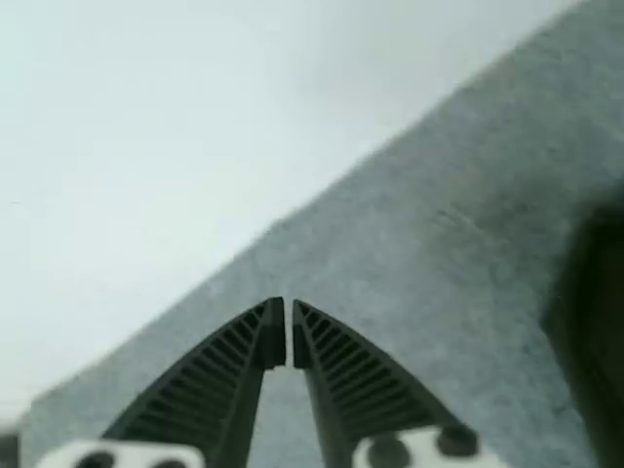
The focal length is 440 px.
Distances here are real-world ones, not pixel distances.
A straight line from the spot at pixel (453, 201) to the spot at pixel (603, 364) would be 0.133 metres long.
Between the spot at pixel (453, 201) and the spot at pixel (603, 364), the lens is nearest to the spot at pixel (603, 364).
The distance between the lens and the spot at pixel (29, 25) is 0.234 metres.
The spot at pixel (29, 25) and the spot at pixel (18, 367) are 0.364 metres apart.
